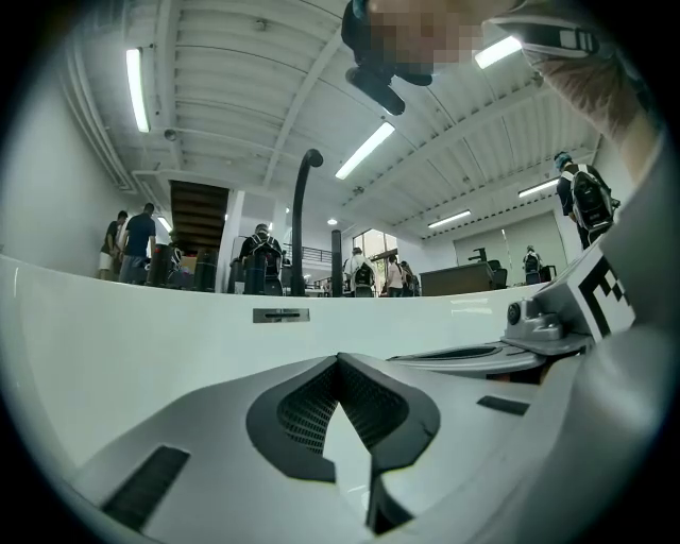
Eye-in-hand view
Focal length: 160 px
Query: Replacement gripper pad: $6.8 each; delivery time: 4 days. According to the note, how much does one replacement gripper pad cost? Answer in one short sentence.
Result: One replacement gripper pad costs $6.8.
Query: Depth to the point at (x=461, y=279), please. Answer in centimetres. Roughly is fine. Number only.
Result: 87
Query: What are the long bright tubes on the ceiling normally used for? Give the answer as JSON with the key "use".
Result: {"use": "lighting the room"}
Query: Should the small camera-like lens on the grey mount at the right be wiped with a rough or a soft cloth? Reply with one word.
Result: Soft
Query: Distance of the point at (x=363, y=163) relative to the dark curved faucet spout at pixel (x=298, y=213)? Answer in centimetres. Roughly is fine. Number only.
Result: 275
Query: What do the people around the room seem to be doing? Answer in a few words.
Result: Working at stations wearing backpacks
